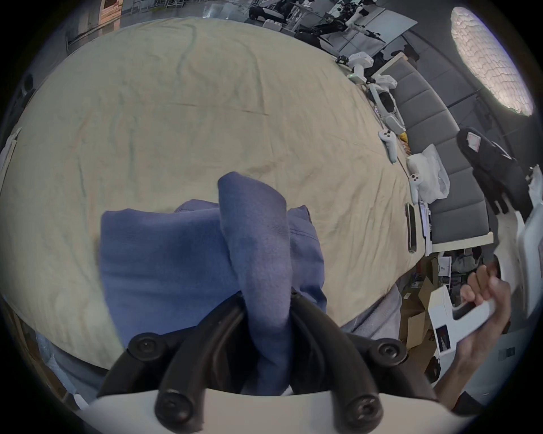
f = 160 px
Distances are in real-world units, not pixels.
What is the direct line distance between the spot at pixel 163,150 and the spot at pixel 379,337?
roughly 19.7 in

What is the direct line distance between the spot at pixel 342,177 and the spot at pixel 215,204?
roughly 9.1 in

What is the direct line distance between the spot at pixel 264,162 and the spot at pixel 210,110?
roughly 4.5 in

